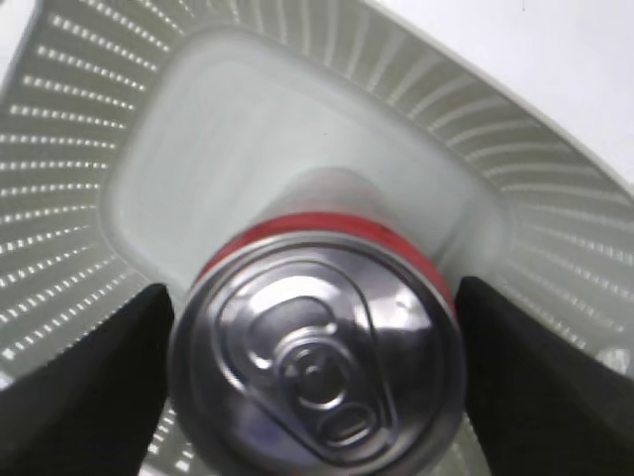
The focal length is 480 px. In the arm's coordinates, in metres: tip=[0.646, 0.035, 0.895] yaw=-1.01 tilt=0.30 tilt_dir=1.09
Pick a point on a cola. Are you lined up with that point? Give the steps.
Cola: pixel (317, 358)
Spot straight below the gripper: (314, 322)
Error right in the image ≈ 0.005 m
Error up in the image ≈ 0.005 m, ignoring height (the point only appears below the landing spot because of the viewpoint)
Image right, in the arm's axes = (cos(yaw), sin(yaw)) = (cos(-1.01), sin(-1.01)) = (0.532, -0.847)
Image up, in the arm's axes = (-sin(yaw), cos(yaw)) = (0.847, 0.532)
Move = error right * image right + error up * image up = 0.005 * (0.532, -0.847) + 0.005 * (0.847, 0.532) = (0.007, -0.002) m
New position = tip + move = (0.646, 0.035) + (0.007, -0.002) = (0.653, 0.033) m
Distance to move = sqrt(0.007^2 + (-0.002)^2) = 0.007 m
Lined up (within 0.02 m)? 0.007 < 0.02, so yes
